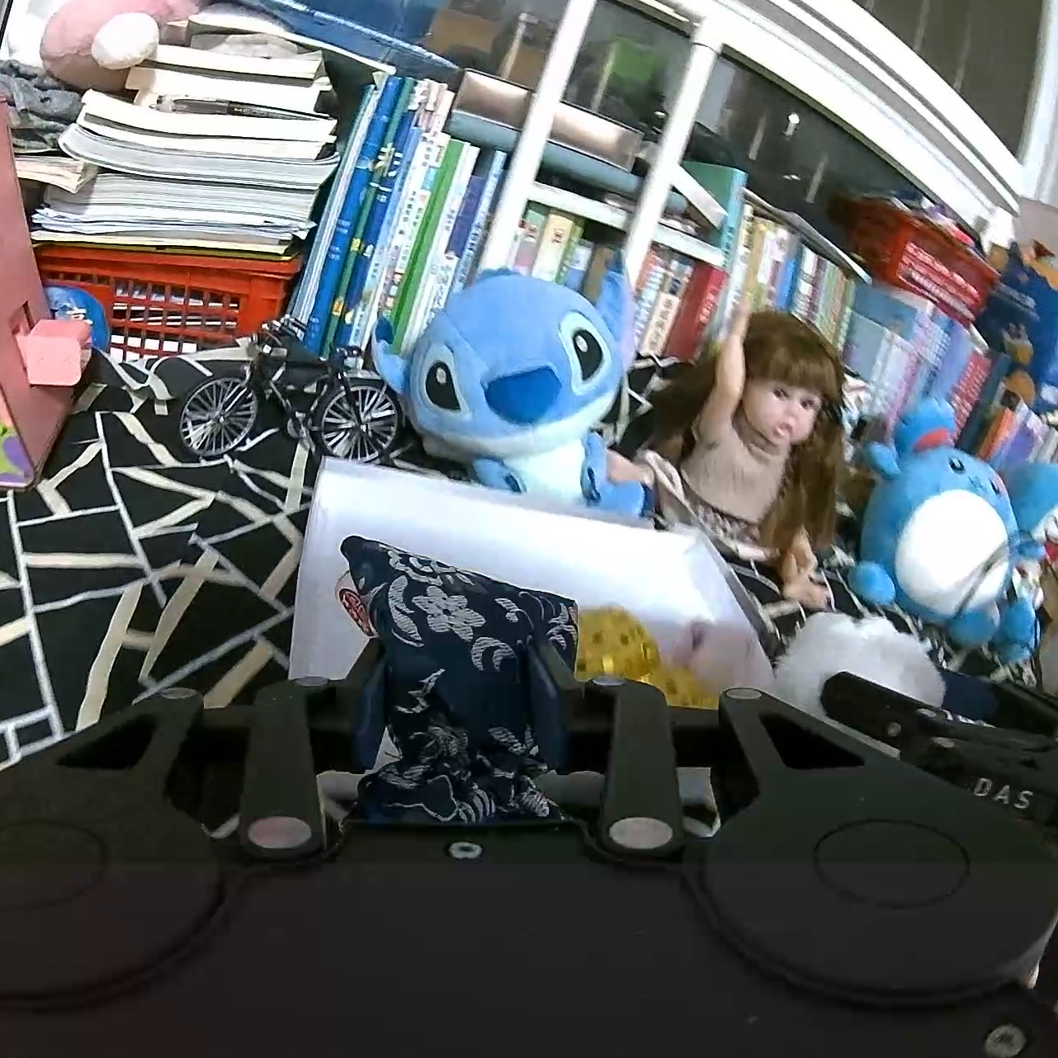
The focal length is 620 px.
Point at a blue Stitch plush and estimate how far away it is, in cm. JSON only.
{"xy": [517, 390], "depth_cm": 38.6}
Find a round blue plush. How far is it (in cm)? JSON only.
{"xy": [955, 547], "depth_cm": 48.2}
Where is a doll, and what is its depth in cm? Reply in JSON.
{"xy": [765, 455], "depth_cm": 49.5}
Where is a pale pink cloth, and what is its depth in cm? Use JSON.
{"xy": [702, 636], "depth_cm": 34.5}
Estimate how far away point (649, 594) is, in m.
0.431
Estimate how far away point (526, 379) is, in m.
0.382
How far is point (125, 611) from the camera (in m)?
0.278
